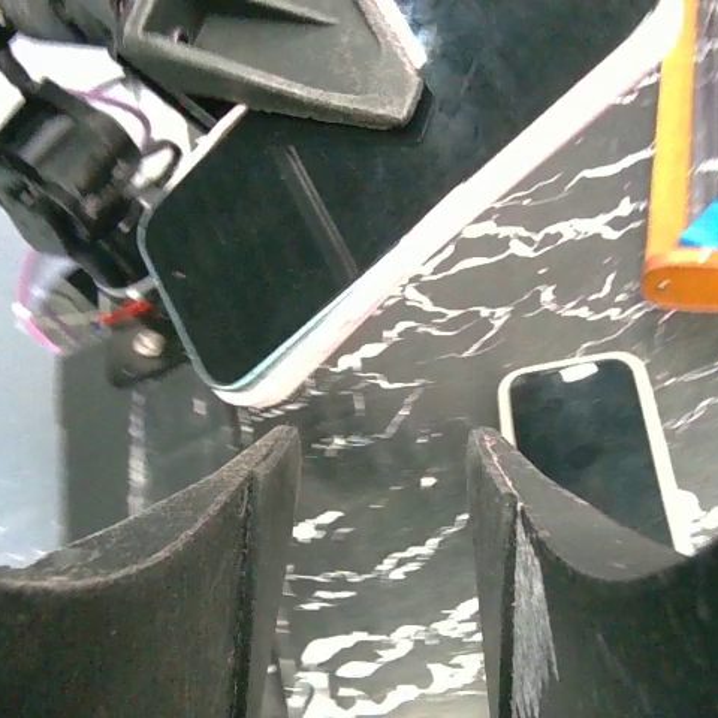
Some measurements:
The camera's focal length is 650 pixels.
Q: how far is the phone at <594, 440> off the gripper centerline, left or right? Report lengths in centimeters. Answer in a sentence.
A: The side-to-side move that centers the gripper on the phone at <594, 440> is 10.0cm right.
Q: how far is the case at <304, 225> off the gripper centerline, left or right? Report lengths in centimeters. Answer in a sentence.
A: The side-to-side move that centers the gripper on the case at <304, 225> is 1.9cm left.
Q: How far forward until the jaws are level with the phone at <594, 440>? Report lengths in centimeters. Answer in a sentence.
A: Moving straight along its axis, the tool tip reaches the level of the phone at <594, 440> after 9.8cm.
